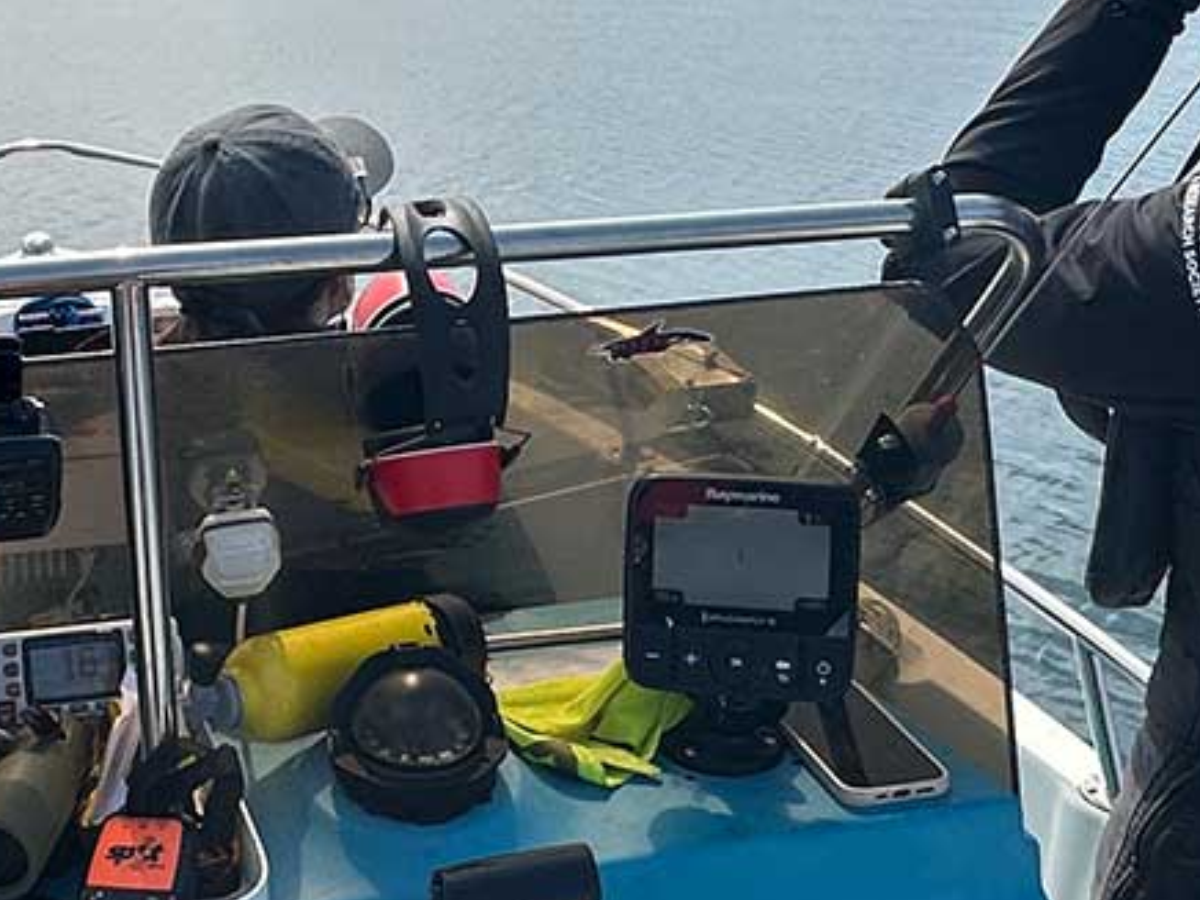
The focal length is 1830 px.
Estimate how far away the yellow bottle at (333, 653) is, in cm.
183.7
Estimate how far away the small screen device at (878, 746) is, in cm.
180.2
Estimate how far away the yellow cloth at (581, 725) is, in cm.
183.2
